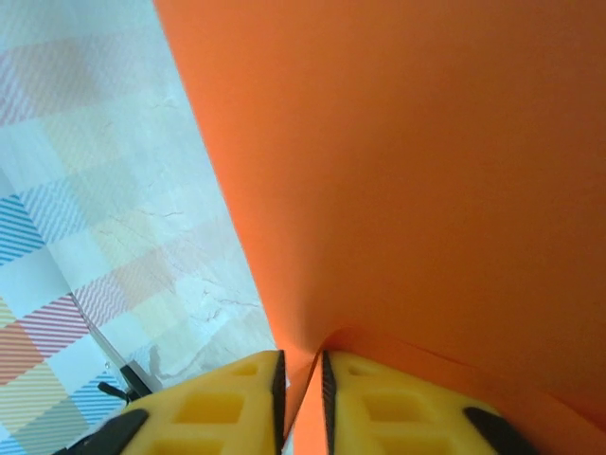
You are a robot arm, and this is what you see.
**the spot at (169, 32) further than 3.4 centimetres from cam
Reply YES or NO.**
YES

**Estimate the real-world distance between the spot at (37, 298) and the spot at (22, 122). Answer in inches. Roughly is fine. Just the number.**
17

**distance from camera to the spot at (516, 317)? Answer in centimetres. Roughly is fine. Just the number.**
5

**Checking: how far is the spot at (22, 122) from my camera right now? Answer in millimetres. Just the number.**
236

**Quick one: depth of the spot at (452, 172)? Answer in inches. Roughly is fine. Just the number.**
2

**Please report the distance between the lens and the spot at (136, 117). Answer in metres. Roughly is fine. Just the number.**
0.11

